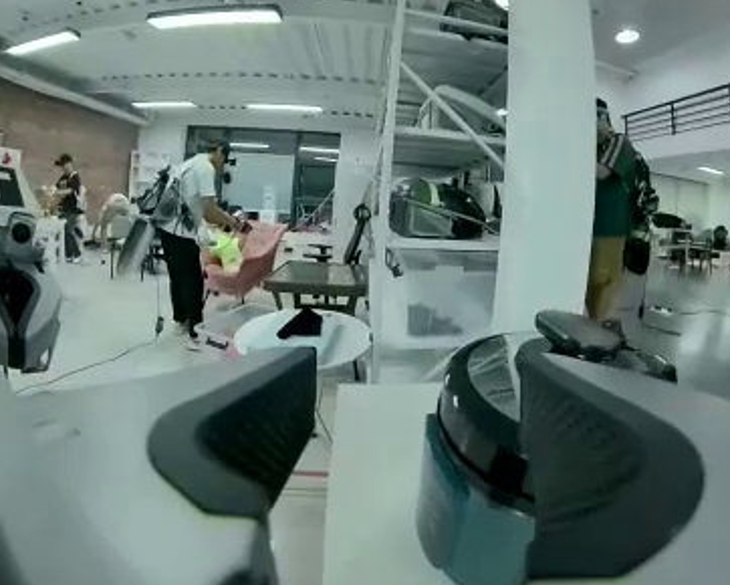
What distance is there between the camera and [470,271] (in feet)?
4.020

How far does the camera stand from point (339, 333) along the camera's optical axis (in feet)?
3.914

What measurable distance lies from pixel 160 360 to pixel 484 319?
2.169 metres

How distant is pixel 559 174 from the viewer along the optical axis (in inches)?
31.24

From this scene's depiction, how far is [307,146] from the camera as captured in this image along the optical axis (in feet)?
16.047

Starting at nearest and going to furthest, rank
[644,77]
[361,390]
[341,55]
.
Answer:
[361,390], [341,55], [644,77]

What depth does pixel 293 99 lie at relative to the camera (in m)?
4.175

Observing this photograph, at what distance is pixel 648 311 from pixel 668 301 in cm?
61.0

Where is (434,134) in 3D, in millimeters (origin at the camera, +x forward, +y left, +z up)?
(1003, -250, 583)

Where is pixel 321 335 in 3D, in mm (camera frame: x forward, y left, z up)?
(1080, 148, -149)

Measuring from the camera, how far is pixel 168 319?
2727 mm

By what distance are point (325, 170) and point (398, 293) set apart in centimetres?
435.7

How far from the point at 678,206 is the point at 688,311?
15.778 ft

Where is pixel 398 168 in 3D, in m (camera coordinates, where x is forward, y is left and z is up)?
(2.082, -0.228, 0.897)

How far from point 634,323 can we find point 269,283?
2799 mm

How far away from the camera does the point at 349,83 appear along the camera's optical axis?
12.615ft

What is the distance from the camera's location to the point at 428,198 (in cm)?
110.8

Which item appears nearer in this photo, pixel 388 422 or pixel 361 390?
pixel 388 422

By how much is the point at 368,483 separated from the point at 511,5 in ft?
4.958

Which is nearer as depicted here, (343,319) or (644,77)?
(343,319)

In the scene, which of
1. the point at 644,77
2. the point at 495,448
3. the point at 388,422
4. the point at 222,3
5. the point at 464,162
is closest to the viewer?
the point at 495,448

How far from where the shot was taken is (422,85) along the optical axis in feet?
3.014
